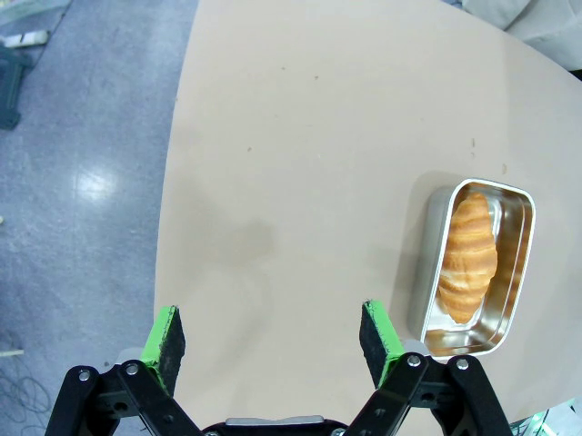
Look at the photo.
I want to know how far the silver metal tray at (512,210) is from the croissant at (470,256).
~89 millimetres
